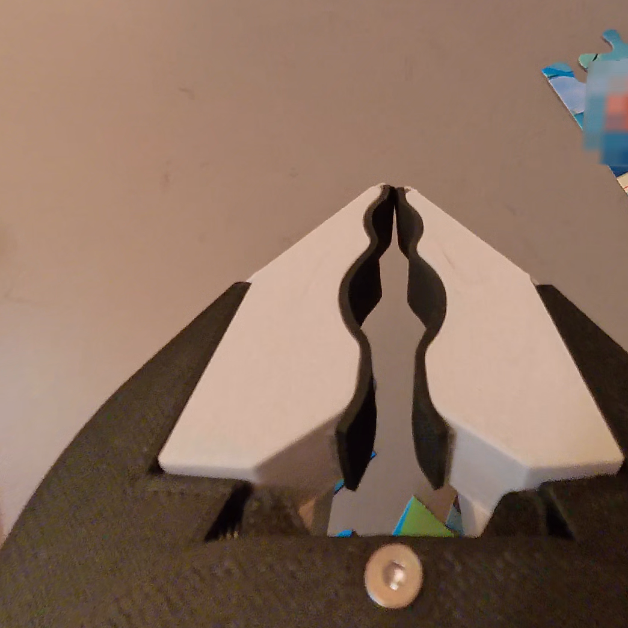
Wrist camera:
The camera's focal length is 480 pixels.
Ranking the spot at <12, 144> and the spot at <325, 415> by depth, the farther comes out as the spot at <12, 144>.
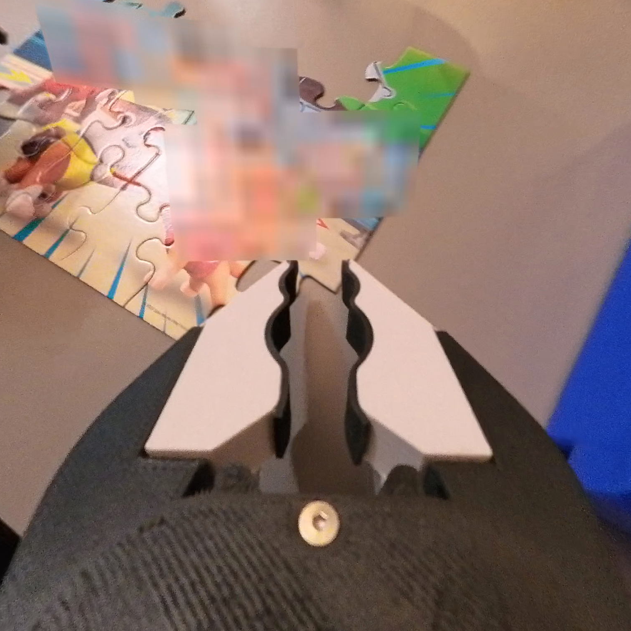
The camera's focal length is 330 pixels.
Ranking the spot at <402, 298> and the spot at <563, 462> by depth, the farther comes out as the spot at <402, 298>.
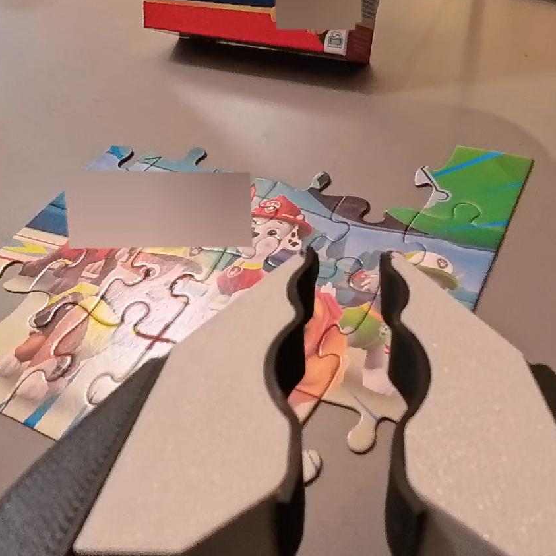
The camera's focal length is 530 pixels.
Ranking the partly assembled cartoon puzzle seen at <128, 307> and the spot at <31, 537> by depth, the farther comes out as the partly assembled cartoon puzzle seen at <128, 307>.
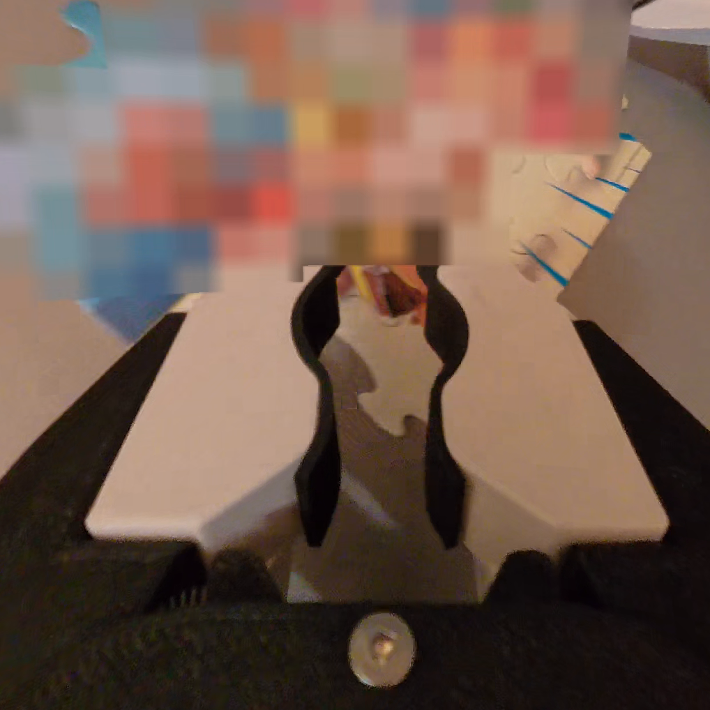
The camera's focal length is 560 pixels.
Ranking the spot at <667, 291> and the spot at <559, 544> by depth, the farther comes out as the spot at <667, 291>.
